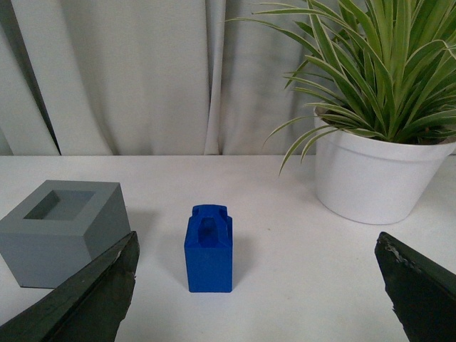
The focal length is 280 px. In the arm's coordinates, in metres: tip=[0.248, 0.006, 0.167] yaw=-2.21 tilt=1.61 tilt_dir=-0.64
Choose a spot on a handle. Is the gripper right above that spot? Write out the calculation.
Handle: at (208, 223)
Spot straight below the gripper: below the picture
Offset right in the picture ≈ -0.030 m
Offset up in the picture ≈ 0.147 m
Picture right, in the arm's axes = (cos(yaw), sin(yaw)) = (cos(-2.21), sin(-2.21)) = (-0.597, -0.803)
Picture up, in the arm's axes = (-sin(yaw), cos(yaw)) = (0.803, -0.597)
Move = offset right × picture right + offset up × picture up = -0.030 × (-0.597, -0.803) + 0.147 × (0.803, -0.597) = (0.136, -0.064) m
Goal = tip + move = (0.248, 0.006) + (0.136, -0.064) = (0.384, -0.058) m
Length of the move = √(0.136² + (-0.064)²) = 0.150 m
Lined up (within 0.02 m)? 0.150 ≥ 0.02, so no
